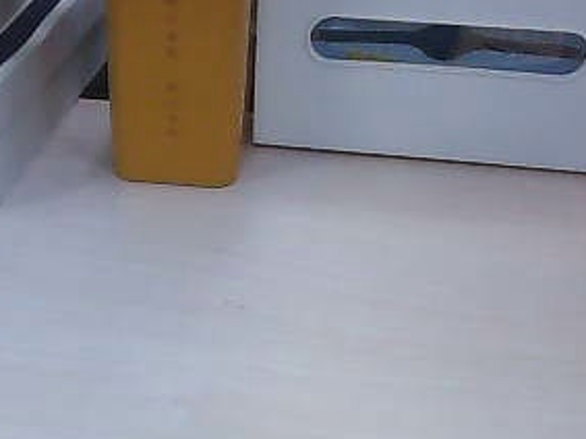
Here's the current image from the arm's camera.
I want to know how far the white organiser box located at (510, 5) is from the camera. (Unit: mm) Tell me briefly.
About 432 millimetres.
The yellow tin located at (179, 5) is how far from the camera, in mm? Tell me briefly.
That's 400 millimetres.
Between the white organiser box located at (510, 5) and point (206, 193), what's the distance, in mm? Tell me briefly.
154 millimetres
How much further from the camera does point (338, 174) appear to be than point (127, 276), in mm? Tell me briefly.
87 millimetres more distance.
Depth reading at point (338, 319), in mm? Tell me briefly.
Roughly 356 millimetres.
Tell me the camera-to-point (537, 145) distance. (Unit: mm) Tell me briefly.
Roughly 464 millimetres from the viewpoint.
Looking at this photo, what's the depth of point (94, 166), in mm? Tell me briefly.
It's about 451 millimetres away.
